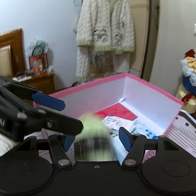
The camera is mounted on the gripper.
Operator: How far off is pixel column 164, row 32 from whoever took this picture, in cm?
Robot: 68.1 cm from the camera.
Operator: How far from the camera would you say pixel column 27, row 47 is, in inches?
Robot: I'd say 42.0 in.
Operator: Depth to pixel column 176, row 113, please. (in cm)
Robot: Estimated at 24.0 cm.
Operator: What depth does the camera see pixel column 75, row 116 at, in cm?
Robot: Maybe 30.1 cm.
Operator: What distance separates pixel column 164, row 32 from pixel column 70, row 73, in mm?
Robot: 1303 mm or so.
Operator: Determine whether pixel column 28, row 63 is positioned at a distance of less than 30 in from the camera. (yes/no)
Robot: No
